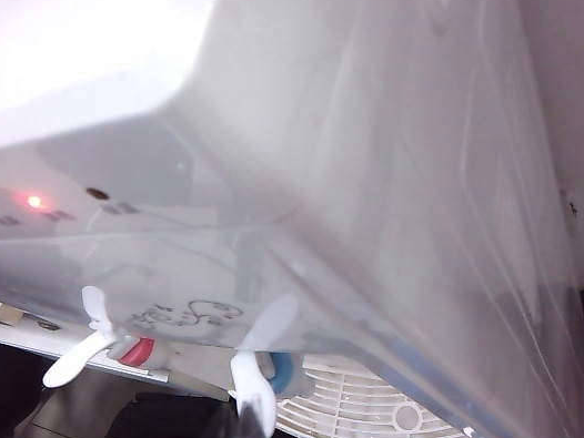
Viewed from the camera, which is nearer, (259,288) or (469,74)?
(259,288)

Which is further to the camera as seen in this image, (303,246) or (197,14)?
(303,246)

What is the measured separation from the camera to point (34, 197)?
124 mm

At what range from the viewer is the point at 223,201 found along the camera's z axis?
104 millimetres

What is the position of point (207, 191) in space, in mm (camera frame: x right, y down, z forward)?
(-17, -6, 101)

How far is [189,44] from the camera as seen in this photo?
0.268 feet

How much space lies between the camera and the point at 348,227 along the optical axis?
0.415ft

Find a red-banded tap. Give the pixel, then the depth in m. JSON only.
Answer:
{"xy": [137, 350], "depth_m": 0.309}

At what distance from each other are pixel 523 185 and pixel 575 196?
280 mm

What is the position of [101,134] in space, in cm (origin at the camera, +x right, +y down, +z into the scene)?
(-3.5, -1.5, 9.1)

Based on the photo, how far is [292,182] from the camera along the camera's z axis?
0.106 metres

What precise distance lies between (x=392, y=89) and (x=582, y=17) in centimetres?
31.7

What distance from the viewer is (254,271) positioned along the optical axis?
0.445ft

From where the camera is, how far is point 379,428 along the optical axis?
0.407 m

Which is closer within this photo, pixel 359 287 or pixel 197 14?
pixel 197 14

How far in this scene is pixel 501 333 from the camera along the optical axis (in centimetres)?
28.7

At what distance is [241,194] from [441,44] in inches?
5.33

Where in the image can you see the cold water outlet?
(281, 369)

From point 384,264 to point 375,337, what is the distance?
38 millimetres
